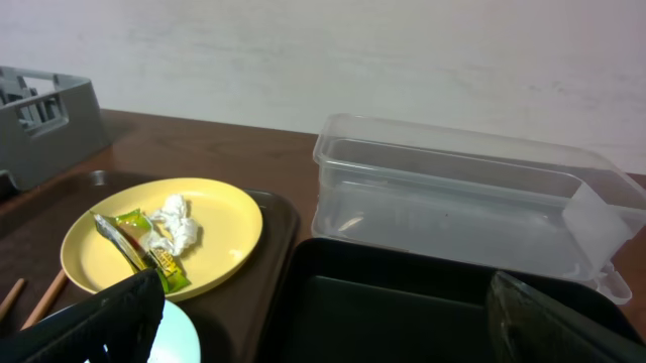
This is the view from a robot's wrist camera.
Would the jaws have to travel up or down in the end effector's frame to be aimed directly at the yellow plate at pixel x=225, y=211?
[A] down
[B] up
A
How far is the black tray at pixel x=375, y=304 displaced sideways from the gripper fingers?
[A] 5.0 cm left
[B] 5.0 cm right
B
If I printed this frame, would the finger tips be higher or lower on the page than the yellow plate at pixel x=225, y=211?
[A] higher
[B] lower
B
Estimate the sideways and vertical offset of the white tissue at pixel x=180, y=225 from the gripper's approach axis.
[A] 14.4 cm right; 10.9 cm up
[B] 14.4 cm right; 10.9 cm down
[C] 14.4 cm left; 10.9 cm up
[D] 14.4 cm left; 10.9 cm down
D
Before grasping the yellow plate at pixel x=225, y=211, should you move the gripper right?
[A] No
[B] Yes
A
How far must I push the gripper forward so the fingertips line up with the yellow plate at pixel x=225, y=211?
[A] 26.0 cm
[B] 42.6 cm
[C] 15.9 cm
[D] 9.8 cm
A
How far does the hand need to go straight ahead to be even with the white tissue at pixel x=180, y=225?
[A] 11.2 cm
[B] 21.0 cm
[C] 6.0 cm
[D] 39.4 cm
B
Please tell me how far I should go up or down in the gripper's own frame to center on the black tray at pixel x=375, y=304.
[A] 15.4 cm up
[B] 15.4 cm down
B
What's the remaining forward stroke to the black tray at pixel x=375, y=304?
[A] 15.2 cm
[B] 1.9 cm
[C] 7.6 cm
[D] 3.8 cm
A
